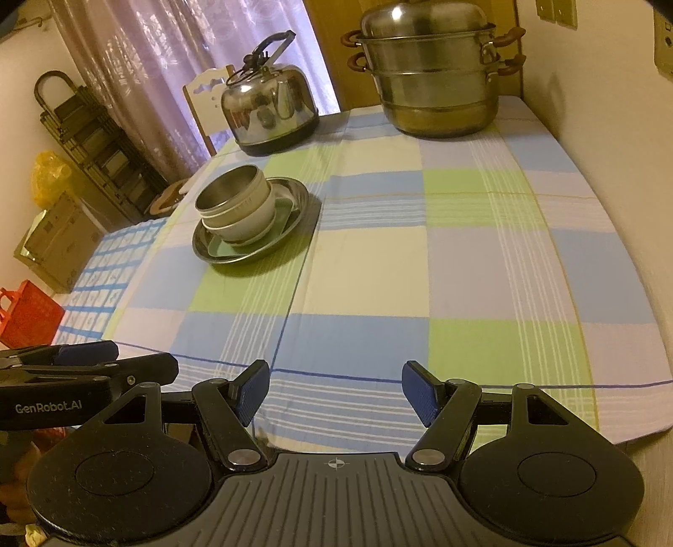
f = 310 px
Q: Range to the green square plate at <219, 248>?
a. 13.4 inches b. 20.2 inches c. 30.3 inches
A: b. 20.2 inches
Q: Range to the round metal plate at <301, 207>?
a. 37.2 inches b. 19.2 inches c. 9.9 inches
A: b. 19.2 inches
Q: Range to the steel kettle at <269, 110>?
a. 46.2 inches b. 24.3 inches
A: b. 24.3 inches
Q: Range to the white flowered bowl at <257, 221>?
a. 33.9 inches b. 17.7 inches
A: b. 17.7 inches
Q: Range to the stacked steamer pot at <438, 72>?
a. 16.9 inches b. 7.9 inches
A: a. 16.9 inches
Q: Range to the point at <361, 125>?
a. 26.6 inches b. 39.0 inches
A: a. 26.6 inches
